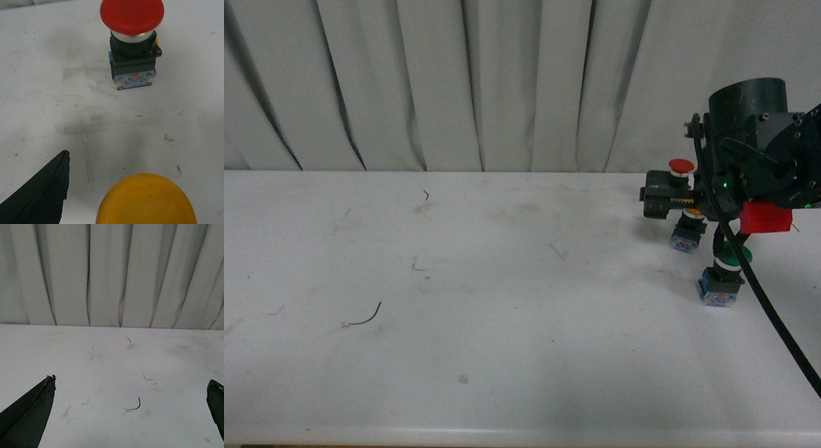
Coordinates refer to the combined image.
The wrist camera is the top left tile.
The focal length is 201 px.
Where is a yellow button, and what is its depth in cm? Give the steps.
Location: (146, 198)
Edges: (103, 198), (188, 198)
Apparent size = 188 − 103 = 85 px
True size ≈ 3.3 cm
Depth = focal length × true size ÷ apparent size = 201 × 3.3 ÷ 85 = 7.8 cm
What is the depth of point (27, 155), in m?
0.157
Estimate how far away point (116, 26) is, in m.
0.113
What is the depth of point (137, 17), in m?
0.115
